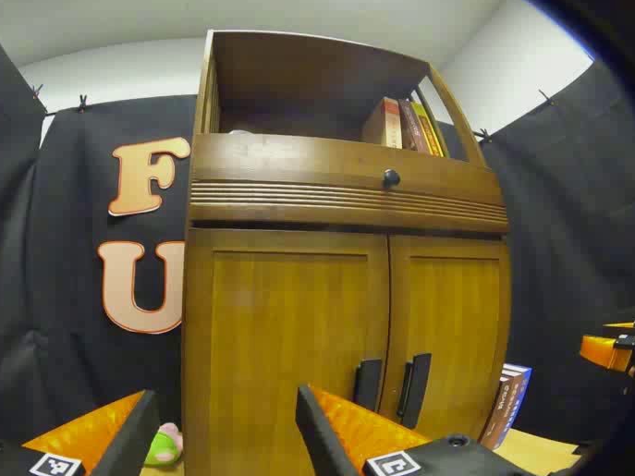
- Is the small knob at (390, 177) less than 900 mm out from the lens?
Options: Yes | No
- Yes
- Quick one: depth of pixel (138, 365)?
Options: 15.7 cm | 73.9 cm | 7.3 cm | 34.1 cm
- 73.9 cm
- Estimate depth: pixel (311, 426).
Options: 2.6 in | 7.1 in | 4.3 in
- 4.3 in
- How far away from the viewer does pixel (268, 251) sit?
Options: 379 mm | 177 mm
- 379 mm
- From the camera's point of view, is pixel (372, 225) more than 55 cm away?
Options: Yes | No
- No
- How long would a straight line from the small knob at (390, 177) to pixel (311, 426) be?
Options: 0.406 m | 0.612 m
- 0.406 m
